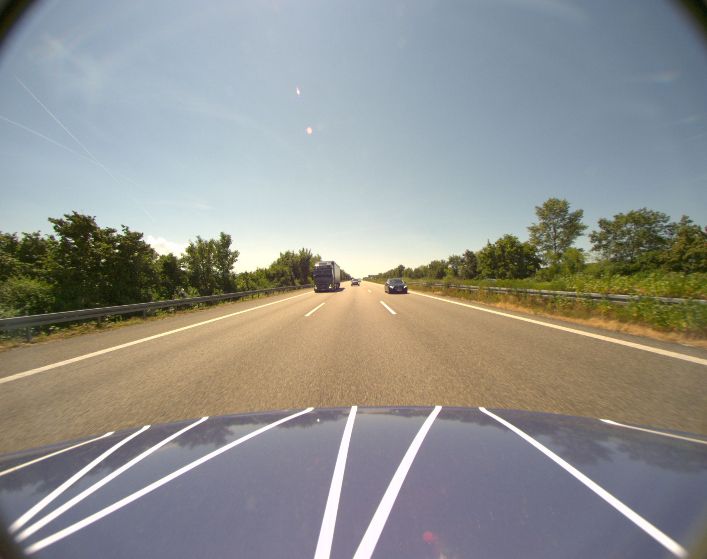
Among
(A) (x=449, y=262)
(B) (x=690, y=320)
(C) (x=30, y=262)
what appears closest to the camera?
(B) (x=690, y=320)

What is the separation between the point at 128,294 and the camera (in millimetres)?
13823

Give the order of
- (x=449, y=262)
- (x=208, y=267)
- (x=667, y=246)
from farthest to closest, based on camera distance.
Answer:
(x=449, y=262)
(x=667, y=246)
(x=208, y=267)

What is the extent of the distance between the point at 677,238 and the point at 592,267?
10149 mm

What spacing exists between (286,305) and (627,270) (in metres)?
36.6

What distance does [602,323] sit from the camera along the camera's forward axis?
759 cm

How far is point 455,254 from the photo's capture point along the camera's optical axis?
247ft

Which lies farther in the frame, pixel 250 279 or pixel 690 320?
pixel 250 279

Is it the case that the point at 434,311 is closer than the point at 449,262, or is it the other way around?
the point at 434,311

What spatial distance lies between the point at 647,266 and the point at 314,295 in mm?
34941

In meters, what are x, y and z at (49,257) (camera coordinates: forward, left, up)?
(11.39, 14.03, 1.15)

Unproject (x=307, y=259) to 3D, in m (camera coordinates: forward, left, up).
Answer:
(59.57, 11.45, 5.43)

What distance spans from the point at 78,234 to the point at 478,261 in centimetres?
7337

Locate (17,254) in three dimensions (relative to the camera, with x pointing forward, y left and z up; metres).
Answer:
(10.76, 14.62, 1.19)

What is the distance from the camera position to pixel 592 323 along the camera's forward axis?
7.80 metres

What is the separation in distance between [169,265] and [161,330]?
1002cm

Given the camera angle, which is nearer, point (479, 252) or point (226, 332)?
point (226, 332)

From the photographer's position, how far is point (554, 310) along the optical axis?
9.87 meters

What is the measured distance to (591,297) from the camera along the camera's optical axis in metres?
8.45

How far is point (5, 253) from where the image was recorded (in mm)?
10657

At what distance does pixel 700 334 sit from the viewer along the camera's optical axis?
5.14 m

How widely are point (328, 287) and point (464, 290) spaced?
55.2 feet

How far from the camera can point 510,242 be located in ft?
164
